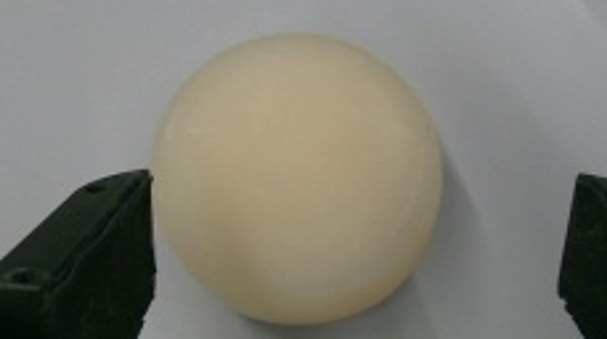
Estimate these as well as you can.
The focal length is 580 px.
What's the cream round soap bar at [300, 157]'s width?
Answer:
0.065 m
